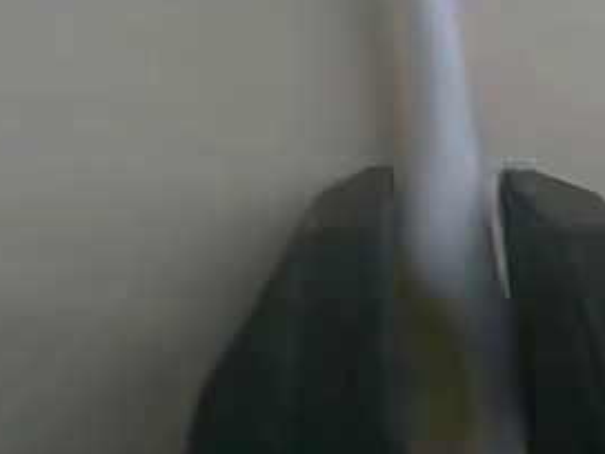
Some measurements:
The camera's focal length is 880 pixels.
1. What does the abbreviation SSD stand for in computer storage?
Solid-state drive
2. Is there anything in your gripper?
A long, pale, blurred object is between my dark fingers, though I can't be sure they're gripping it.
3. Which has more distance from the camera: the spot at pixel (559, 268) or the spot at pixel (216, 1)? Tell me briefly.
The more distant is the spot at pixel (216, 1).
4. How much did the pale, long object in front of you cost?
I can't tell what it cost from the photo.
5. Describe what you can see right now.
The view is very blurry, with a plain grey surface filling the background. Two dark shapes, probably my gripper's fingers, rise from the bottom, and a long, pale blurred object runs down between them to a yellowish-brown area.
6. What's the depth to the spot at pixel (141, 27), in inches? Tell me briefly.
4.0 inches.
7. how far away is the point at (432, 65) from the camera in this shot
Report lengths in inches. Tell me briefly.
Depth: 3.9 inches.
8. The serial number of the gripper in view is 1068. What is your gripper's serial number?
My gripper's serial number is 1068.
